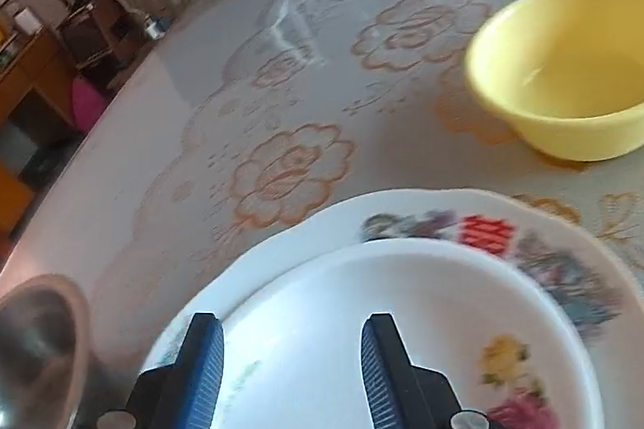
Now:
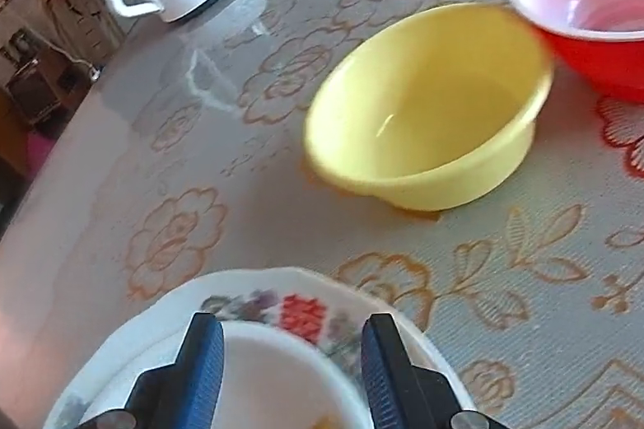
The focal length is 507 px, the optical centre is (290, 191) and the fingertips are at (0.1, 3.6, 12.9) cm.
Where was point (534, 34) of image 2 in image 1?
out of view
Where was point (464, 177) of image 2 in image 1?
[617, 131]
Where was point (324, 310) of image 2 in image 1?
[512, 231]
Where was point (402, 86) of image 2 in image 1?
[547, 46]
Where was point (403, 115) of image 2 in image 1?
[547, 72]
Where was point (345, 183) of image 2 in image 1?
[511, 118]
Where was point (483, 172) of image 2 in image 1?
[631, 130]
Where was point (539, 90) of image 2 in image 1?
out of view
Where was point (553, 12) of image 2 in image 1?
out of view
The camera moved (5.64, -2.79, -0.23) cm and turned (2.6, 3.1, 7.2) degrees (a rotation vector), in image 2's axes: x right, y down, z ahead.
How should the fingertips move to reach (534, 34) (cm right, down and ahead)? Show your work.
In image 1: out of view, so can't triangulate
Depth ≈ 18.0 cm
Right of the camera ≈ 9.8 cm
Down from the camera ≈ -6.3 cm
From the fingertips = (right, down, depth) - fingertips = (9.8, -6.3, 18.0) - (0.1, 3.6, 12.9) = (9.7, -9.9, 5.1) cm
Would closing now pinch that exact spot? no
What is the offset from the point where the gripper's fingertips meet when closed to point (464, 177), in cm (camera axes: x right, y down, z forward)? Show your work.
In image 1: (617, 131)
Lens distortion: too large to triangulate
Depth ≈ 17.6 cm
Right of the camera ≈ 6.3 cm
Down from the camera ≈ -0.5 cm
From the fingertips = (right, down, depth) - fingertips = (6.3, -0.5, 17.6) - (0.1, 3.6, 12.9) = (6.2, -4.1, 4.7) cm
Would closing now pinch that exact spot? no
